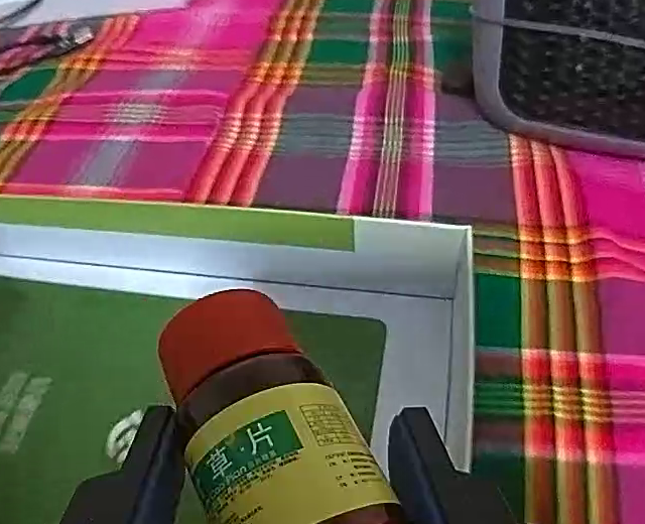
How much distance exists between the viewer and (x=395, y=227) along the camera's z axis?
0.195 m

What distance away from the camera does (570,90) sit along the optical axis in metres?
0.249

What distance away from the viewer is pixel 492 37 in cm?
25.0

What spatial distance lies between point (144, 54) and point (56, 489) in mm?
282

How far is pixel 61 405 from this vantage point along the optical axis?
0.189 m

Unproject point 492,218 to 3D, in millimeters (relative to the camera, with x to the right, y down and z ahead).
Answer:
(69, -18, 246)

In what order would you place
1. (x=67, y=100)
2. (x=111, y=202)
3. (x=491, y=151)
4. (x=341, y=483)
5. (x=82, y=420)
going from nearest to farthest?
(x=341, y=483) → (x=82, y=420) → (x=111, y=202) → (x=491, y=151) → (x=67, y=100)

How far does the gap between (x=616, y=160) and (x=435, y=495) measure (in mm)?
238

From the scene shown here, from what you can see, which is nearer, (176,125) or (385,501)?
(385,501)

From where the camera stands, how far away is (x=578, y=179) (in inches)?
10.09

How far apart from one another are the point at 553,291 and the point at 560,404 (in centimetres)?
4.8

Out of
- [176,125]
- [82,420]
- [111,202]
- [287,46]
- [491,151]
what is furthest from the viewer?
[287,46]

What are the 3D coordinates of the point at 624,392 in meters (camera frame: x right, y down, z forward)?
(0.100, 0.043, 0.185)

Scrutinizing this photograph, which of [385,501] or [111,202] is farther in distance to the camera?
[111,202]

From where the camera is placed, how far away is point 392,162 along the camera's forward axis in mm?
275

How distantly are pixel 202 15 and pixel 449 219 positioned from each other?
0.258 m

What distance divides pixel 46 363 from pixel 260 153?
0.137 metres

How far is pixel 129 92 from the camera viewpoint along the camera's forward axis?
12.95 inches

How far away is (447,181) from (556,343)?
0.299 feet

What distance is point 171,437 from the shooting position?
0.102m

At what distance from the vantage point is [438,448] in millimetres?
98

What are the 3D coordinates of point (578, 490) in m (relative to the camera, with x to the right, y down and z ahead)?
(0.077, 0.067, 0.164)
